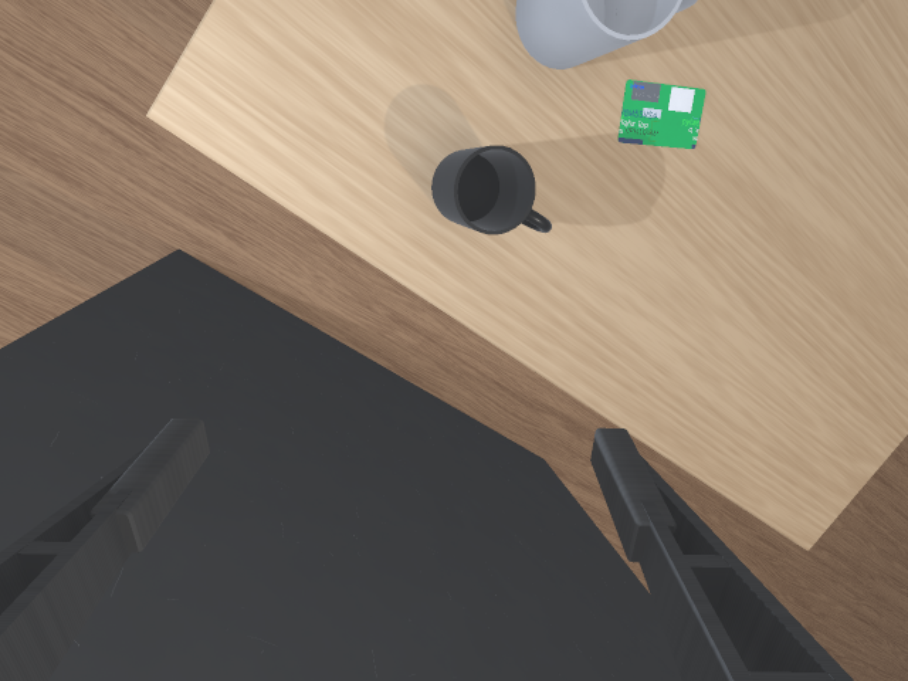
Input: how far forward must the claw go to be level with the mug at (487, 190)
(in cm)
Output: 38.5 centimetres forward.
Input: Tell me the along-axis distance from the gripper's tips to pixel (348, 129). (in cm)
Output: Approx. 36.6 centimetres.
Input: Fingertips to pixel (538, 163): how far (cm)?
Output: Approximately 41.4 centimetres.
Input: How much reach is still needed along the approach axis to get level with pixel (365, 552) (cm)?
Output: Looks like 26.8 centimetres.
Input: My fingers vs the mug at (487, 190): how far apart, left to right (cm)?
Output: Something like 4.2 centimetres to the right.
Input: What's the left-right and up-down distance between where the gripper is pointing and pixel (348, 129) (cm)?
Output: Go 7.6 centimetres to the left and 4.6 centimetres up.
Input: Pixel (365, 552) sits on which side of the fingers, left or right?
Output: Confirmed: left.
